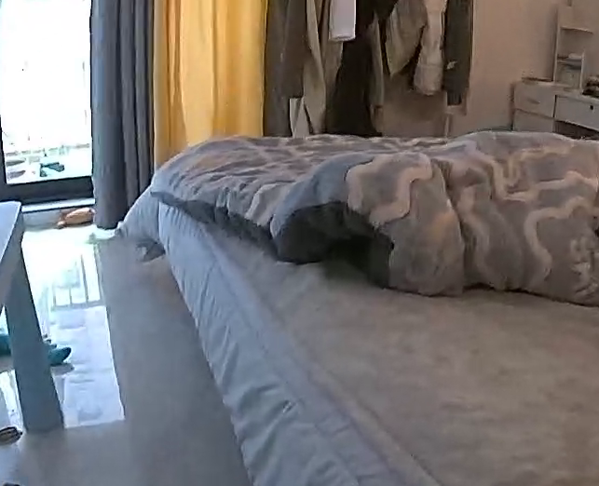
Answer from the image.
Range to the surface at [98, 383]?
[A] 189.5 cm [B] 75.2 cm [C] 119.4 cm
C

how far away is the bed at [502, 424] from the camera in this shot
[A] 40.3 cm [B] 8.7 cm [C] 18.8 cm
A

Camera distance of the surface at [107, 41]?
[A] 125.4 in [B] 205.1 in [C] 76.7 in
C

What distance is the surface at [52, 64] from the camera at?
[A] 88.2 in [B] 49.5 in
A

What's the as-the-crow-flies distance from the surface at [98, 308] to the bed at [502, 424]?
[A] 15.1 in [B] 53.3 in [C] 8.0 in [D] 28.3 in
B

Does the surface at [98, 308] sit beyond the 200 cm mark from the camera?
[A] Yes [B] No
B

